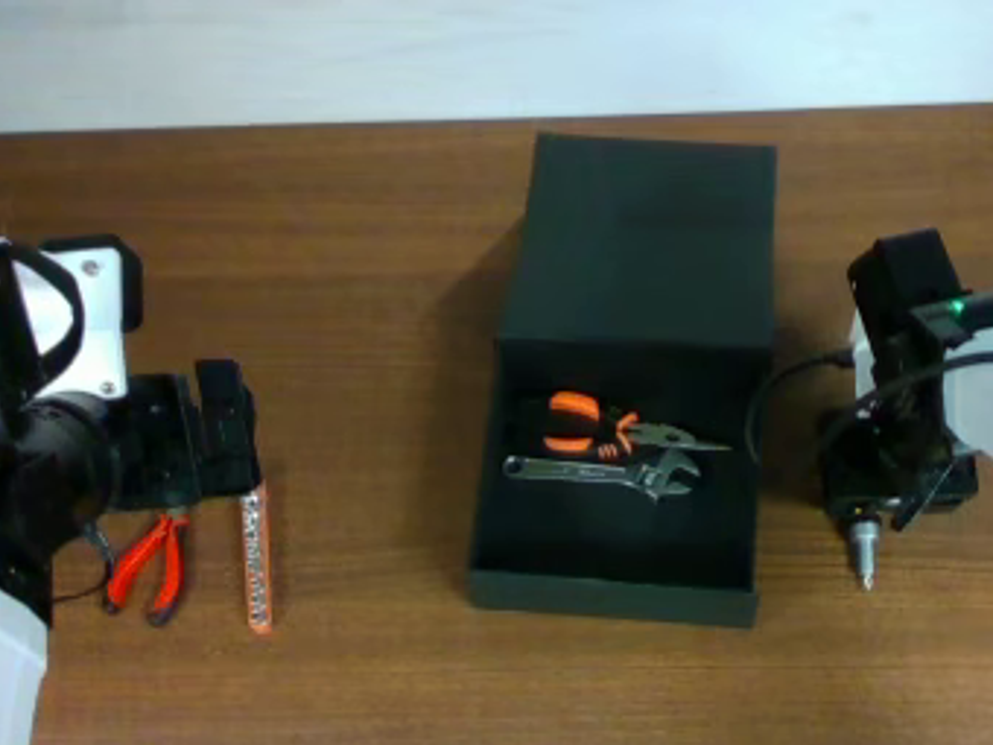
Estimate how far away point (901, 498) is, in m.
0.87
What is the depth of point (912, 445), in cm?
80.9
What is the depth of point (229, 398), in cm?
65.9
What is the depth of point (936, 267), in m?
0.79
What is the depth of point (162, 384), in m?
0.63
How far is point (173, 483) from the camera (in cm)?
64.3
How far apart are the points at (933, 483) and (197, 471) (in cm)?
47.2
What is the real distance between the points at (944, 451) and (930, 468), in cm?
3.0
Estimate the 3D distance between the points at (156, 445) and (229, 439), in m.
0.04
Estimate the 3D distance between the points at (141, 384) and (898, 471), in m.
0.46
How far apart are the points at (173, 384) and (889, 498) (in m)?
0.46
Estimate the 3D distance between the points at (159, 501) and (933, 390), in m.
0.41
